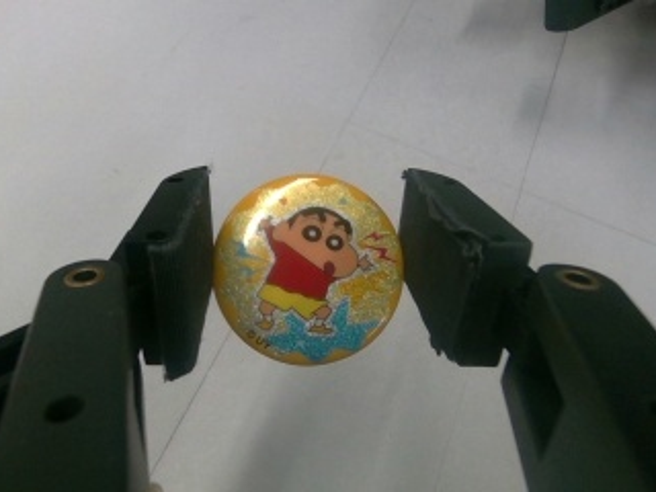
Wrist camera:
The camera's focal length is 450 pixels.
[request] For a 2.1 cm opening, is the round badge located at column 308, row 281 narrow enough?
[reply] no
